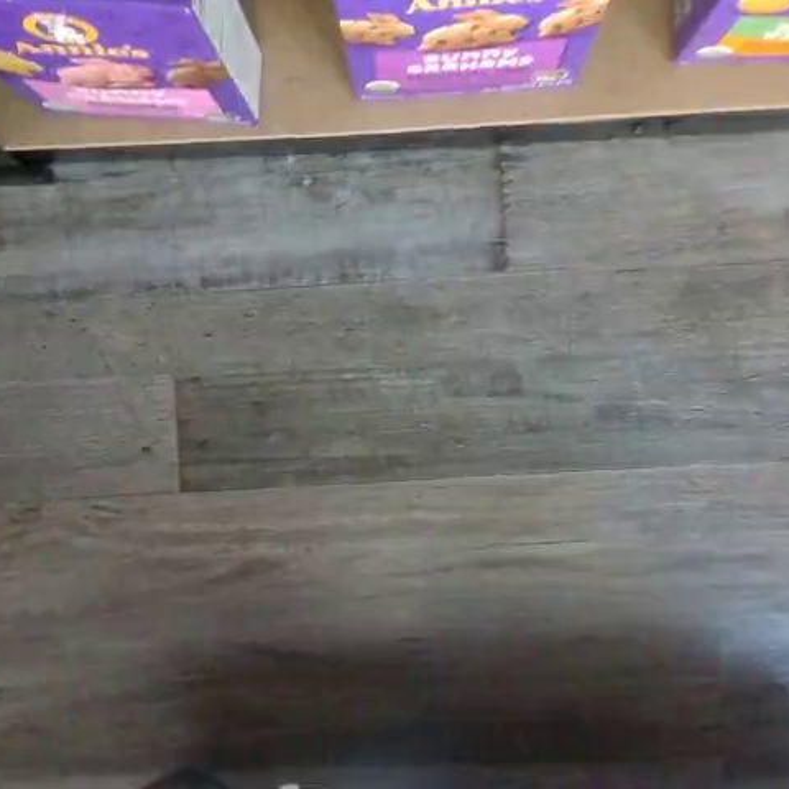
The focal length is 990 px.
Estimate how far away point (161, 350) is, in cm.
71.0
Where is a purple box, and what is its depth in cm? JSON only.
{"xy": [411, 48], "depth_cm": 54.5}
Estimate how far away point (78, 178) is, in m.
0.719
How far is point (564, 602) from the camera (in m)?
0.685
